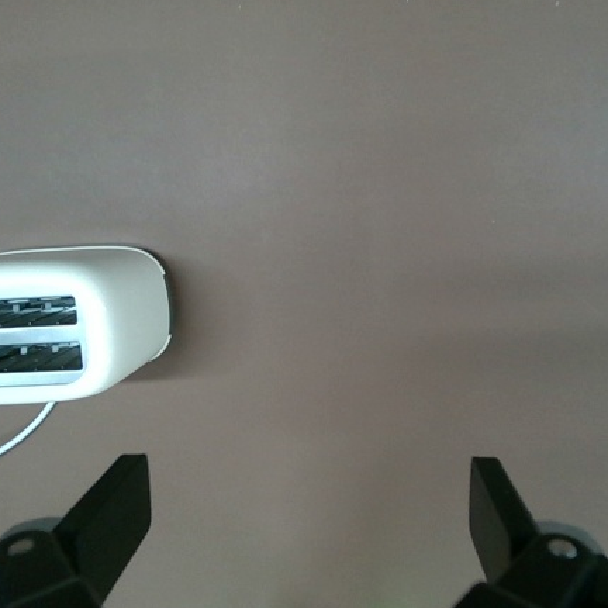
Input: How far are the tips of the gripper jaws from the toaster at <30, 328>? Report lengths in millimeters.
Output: About 437 millimetres
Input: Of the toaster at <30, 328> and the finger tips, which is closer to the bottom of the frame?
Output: The finger tips
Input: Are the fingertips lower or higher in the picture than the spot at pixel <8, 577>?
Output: Higher
